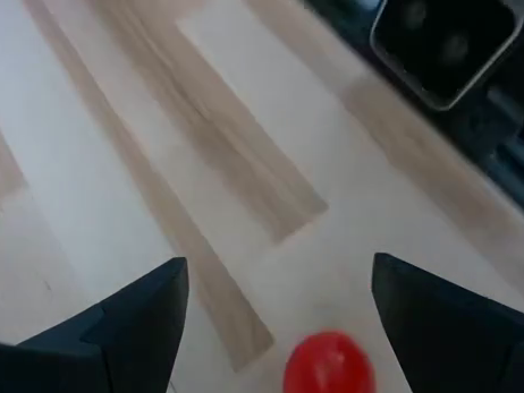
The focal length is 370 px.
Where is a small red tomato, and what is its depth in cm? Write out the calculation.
Pixel: (329, 374)
Endpoints: (286, 369), (371, 369)
Span in pixels = 371 - 286 = 85 px
Real span ~ 2.3 cm
Depth = focal length * real span / span in pixels = 370 * 2.3 / 85 = 10.0 cm
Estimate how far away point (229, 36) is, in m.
0.165
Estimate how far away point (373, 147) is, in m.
0.142
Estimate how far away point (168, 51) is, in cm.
16.3
